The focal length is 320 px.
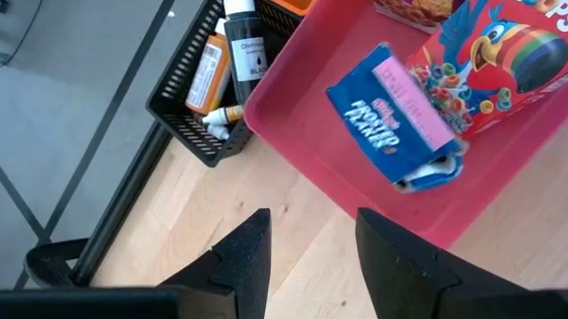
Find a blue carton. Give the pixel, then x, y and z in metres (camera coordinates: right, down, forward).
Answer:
[398,110], at (0.060, -0.026, 0.171)

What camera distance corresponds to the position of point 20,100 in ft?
6.511

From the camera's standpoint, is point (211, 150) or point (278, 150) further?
point (211, 150)

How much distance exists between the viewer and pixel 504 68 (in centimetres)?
19.7

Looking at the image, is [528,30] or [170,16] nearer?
[528,30]

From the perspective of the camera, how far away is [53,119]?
6.000ft

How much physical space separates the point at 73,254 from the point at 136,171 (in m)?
0.193

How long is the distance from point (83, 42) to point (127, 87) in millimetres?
480

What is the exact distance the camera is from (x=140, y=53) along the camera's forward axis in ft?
5.152

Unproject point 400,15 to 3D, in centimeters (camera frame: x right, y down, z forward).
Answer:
(9.7, -12.0, 27.0)

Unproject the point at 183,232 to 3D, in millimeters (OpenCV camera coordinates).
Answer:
(-115, 84, 368)

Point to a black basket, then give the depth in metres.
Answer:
(209, 80), 0.321 metres

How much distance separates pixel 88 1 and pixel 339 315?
213.7 cm

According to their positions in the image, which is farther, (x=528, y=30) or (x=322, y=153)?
(x=322, y=153)

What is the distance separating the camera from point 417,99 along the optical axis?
0.167m

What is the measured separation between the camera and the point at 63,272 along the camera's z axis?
16.44 inches

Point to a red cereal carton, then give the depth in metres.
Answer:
[504, 45], 0.195 metres

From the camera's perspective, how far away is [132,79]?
157.8 cm

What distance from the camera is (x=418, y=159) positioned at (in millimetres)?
167

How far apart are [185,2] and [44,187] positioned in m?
1.315
